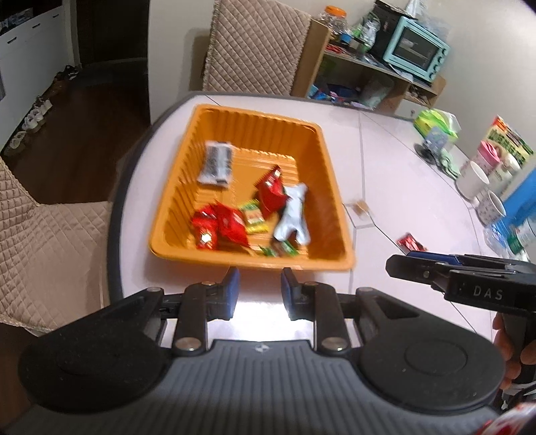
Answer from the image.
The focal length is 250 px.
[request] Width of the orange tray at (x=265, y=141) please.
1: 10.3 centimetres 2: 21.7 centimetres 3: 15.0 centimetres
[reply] 2
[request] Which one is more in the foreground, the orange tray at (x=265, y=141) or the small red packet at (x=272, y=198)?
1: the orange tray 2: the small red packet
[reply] 2
